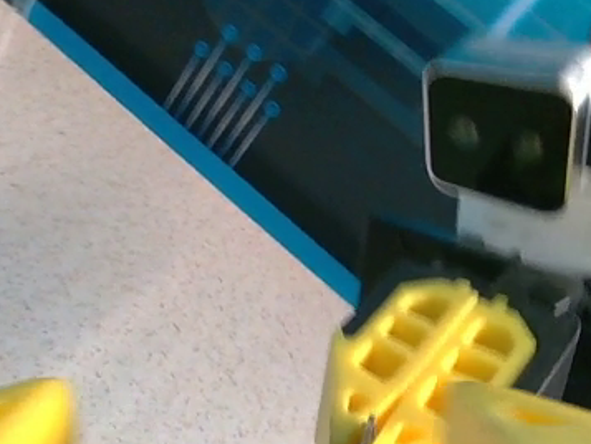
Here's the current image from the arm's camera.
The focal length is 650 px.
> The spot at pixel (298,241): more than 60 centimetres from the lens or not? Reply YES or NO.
YES
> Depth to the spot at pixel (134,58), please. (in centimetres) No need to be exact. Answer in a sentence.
The spot at pixel (134,58) is at a depth of 79 centimetres.
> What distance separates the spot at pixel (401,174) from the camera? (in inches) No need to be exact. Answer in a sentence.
The camera sees the spot at pixel (401,174) at a depth of 28 inches.
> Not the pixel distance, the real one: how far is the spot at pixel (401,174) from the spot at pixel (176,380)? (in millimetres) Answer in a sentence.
The spot at pixel (401,174) and the spot at pixel (176,380) are 341 millimetres apart.
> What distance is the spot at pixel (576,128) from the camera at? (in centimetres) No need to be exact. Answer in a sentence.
The spot at pixel (576,128) lies at roughly 17 centimetres from the camera.
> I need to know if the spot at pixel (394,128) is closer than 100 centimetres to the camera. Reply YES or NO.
YES
